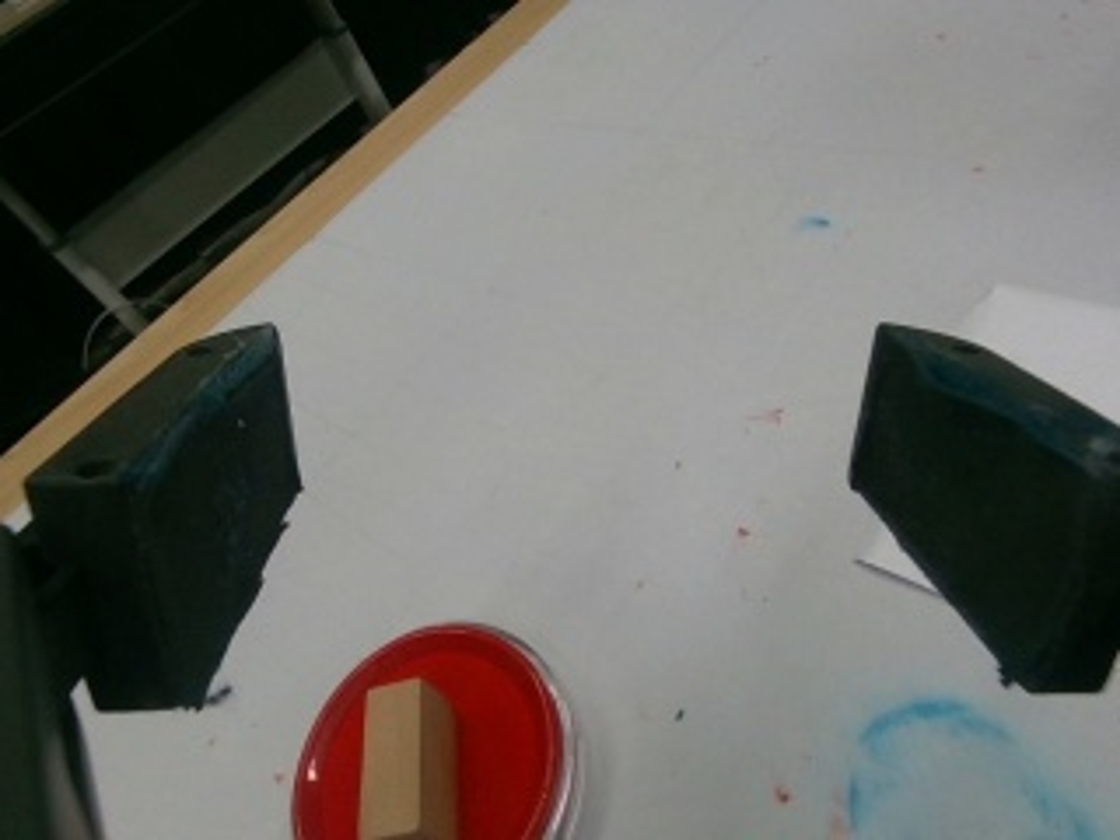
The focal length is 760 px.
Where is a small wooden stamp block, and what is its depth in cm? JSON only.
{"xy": [407, 764], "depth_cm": 17.3}
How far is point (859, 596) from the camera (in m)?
0.199
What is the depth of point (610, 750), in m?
0.197
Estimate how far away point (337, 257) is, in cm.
41.2
